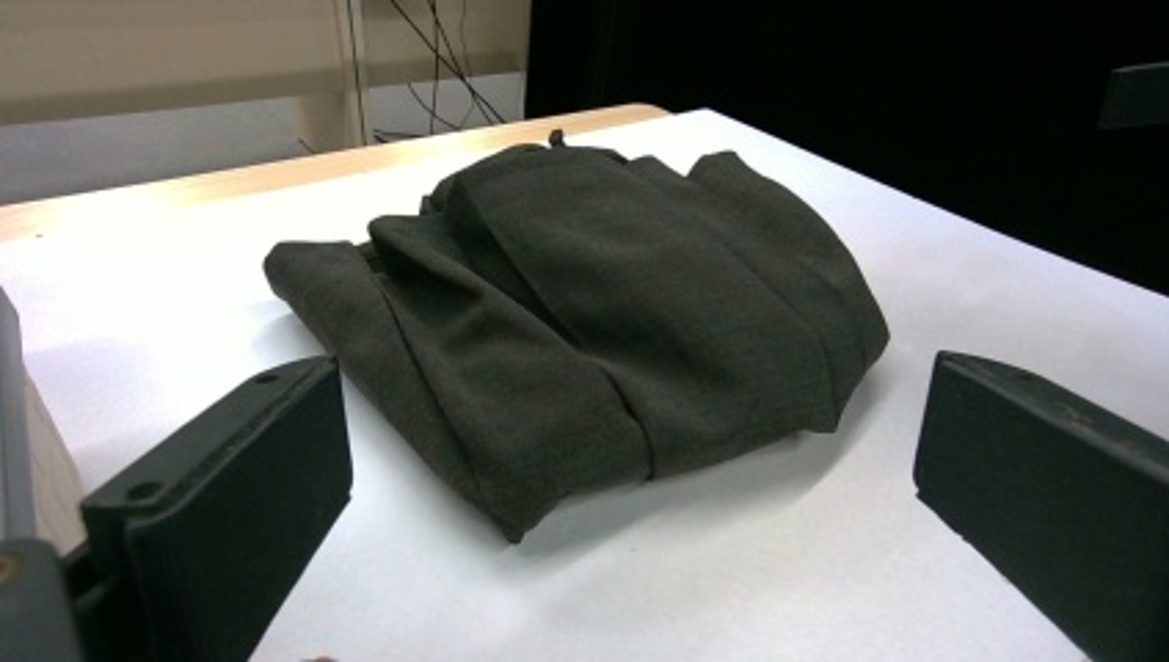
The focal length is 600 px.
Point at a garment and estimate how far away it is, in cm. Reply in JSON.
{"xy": [594, 318], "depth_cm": 26.1}
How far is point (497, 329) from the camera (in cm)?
25.2
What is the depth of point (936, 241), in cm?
48.4
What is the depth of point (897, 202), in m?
0.54
